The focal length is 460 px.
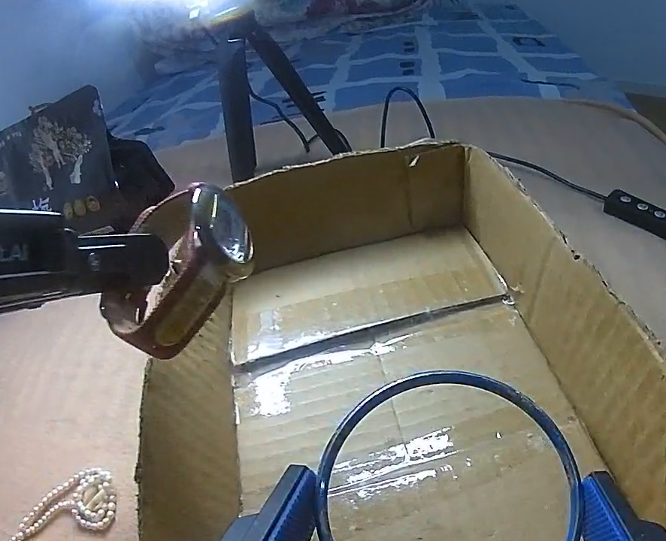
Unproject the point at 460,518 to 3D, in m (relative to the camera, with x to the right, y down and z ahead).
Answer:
(0.046, 0.094, 0.152)

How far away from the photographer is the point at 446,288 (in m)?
0.253

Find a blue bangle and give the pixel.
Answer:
[335, 454]

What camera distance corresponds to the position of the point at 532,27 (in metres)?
0.906

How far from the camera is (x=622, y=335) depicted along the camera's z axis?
145 millimetres

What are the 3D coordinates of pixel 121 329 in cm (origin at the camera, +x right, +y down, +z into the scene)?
(-8.2, 1.9, 16.4)

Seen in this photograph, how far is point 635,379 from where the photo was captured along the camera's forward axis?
0.136m

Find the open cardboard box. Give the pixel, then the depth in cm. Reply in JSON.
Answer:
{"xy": [623, 316], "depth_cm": 14.4}

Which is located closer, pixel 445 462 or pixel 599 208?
pixel 445 462

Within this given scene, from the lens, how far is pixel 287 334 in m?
0.252

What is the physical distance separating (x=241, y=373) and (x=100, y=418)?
0.333 feet

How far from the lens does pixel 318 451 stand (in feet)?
0.632

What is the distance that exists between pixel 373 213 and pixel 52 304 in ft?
0.962

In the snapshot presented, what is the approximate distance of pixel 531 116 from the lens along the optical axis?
443mm

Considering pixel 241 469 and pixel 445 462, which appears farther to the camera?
pixel 241 469

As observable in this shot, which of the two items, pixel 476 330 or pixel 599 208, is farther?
pixel 599 208

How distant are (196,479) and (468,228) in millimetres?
218

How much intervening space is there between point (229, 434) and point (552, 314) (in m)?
0.161

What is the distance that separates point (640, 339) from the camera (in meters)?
0.134

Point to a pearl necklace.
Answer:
(65, 510)
